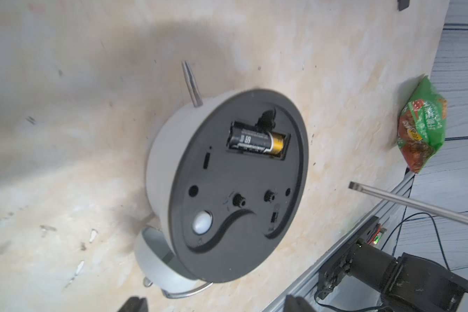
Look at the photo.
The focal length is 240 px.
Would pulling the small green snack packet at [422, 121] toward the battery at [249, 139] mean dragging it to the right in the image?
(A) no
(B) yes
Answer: (A) no
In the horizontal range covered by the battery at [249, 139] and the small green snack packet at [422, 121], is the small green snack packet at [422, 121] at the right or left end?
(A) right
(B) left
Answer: (A) right
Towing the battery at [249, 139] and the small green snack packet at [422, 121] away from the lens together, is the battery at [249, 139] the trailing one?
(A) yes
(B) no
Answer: (A) yes
